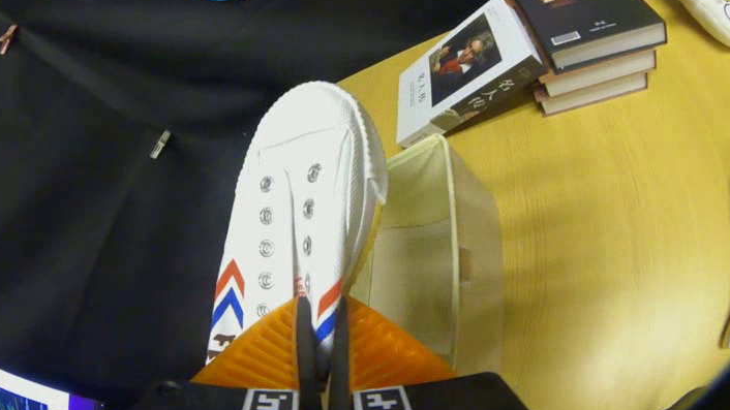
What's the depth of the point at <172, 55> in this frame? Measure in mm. Approx. 742 millimetres.
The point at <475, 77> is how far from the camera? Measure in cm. Approx. 41.2 centimetres.
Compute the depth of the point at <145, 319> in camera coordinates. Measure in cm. Approx. 85.0 centimetres.
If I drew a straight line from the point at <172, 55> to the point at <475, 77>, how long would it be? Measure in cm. Approx. 81.0 centimetres.
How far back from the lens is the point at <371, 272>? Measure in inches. Approx. 20.7 inches.
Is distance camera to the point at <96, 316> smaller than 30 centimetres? No.
